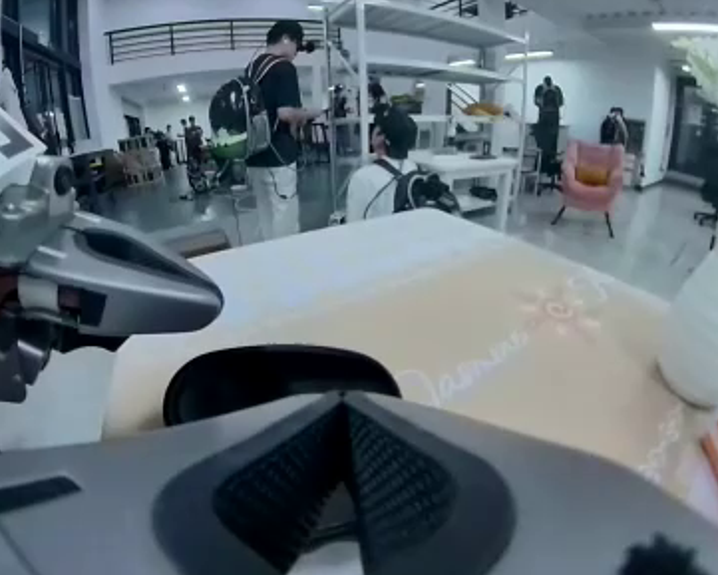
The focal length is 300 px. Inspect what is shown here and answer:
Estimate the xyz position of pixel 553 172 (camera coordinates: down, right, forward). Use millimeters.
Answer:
(-1495, 2680, 3472)

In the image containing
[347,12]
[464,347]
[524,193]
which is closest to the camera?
[464,347]

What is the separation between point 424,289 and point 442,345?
10.2cm

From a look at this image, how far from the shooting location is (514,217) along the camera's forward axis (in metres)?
2.938

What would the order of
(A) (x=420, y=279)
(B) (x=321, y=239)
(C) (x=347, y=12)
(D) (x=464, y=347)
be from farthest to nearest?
(C) (x=347, y=12) > (B) (x=321, y=239) > (A) (x=420, y=279) > (D) (x=464, y=347)

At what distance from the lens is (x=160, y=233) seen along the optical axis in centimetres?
222.7

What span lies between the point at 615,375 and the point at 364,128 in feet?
6.798

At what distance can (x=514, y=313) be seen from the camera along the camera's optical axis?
12.54 inches

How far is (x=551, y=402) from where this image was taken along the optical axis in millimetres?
216

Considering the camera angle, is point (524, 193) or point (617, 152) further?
point (524, 193)

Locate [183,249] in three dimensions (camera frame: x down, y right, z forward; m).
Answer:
(-0.244, -1.249, 1.932)

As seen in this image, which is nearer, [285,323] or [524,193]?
[285,323]

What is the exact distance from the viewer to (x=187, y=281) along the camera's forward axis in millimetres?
152

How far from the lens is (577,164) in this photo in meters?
2.566

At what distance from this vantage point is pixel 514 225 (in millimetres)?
2773

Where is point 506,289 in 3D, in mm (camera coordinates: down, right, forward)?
(6, 186, 360)

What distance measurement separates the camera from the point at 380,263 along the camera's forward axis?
0.436 meters

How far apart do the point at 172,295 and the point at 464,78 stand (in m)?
3.219

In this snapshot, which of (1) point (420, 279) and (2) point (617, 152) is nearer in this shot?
(1) point (420, 279)

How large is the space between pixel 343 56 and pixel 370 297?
2.336m

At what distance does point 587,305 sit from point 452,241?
23.5cm

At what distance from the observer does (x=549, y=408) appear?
211mm

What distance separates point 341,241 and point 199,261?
243 millimetres
